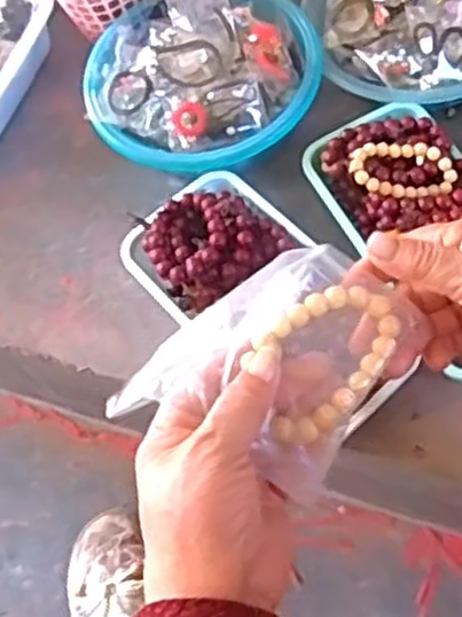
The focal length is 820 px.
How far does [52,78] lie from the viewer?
0.905 m

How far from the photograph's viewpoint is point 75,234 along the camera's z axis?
2.654 ft

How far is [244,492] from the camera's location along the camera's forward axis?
1.175 ft

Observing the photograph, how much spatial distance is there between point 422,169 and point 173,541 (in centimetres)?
44.4

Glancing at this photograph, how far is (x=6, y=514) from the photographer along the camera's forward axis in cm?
90.9

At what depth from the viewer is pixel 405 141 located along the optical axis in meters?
0.712

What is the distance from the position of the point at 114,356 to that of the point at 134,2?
35.7cm

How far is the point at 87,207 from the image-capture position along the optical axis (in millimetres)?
815

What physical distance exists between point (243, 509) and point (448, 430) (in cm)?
36.0

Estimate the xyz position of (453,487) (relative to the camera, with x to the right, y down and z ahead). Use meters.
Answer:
(0.181, 0.145, 0.668)

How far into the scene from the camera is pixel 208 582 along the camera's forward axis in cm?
33.9

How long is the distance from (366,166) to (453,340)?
0.950 ft

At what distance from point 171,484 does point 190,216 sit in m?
0.400

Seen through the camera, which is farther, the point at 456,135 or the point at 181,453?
the point at 456,135

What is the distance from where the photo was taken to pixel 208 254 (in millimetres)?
670

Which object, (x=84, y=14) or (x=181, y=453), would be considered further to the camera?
(x=84, y=14)

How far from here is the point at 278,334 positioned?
395mm

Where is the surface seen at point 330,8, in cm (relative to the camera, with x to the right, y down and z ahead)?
(10.1, -30.5, 81.1)

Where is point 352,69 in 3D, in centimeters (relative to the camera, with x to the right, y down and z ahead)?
(11.8, -23.3, 77.7)

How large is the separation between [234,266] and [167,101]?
189 mm
